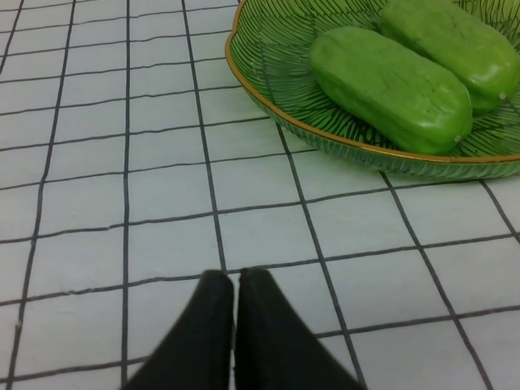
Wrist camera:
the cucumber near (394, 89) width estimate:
4.4 centimetres
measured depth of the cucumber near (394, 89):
30.0 centimetres
